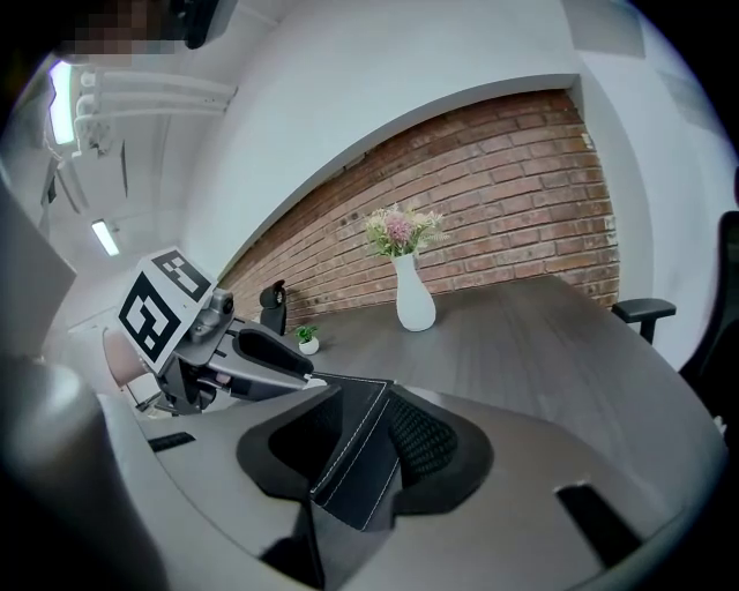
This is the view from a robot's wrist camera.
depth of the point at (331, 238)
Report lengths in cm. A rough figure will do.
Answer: about 87 cm
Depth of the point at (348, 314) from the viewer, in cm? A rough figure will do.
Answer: about 85 cm
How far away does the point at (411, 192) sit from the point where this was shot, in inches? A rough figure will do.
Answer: about 24 in
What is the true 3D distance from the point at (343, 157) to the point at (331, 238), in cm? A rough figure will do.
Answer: about 39 cm
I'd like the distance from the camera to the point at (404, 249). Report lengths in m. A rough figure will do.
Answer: about 0.41 m
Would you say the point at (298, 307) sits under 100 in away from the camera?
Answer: yes
